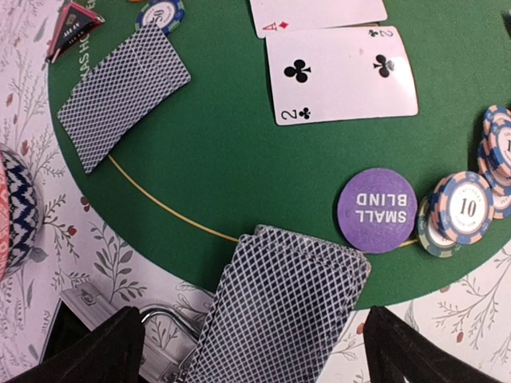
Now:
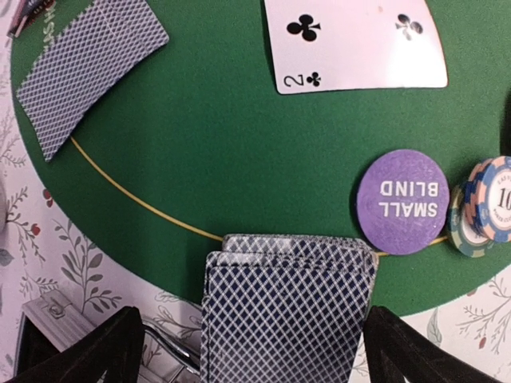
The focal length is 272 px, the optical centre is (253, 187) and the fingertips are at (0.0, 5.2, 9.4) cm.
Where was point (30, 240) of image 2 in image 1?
[66, 240]
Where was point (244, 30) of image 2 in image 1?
[251, 72]
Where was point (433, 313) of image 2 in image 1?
[408, 305]
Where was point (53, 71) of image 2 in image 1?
[91, 98]
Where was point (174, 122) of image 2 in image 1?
[195, 146]
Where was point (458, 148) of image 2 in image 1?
[427, 165]
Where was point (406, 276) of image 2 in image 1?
[382, 272]
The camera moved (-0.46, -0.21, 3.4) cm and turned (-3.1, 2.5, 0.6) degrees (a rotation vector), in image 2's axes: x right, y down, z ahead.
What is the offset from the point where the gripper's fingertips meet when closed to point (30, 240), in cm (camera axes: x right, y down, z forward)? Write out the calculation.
In image 1: (66, 240)
Lens distortion: too large to triangulate
Depth by eye ≈ 13.9 cm
Right of the camera ≈ -15.0 cm
Down from the camera ≈ 3.6 cm
Offset = (right, down, depth) - fingertips = (-15.0, 3.6, 13.9) - (0.0, 5.2, 9.4) = (-15.0, -1.6, 4.5) cm
Between the fingers? no
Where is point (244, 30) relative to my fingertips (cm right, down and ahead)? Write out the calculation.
In image 1: (251, 72)
Lens distortion: too large to triangulate
Depth by eye ≈ 11.4 cm
Right of the camera ≈ -0.4 cm
Down from the camera ≈ -7.4 cm
Offset = (right, down, depth) - fingertips = (-0.4, -7.4, 11.4) - (0.0, 5.2, 9.4) = (-0.4, -12.6, 2.0) cm
Between the fingers? no
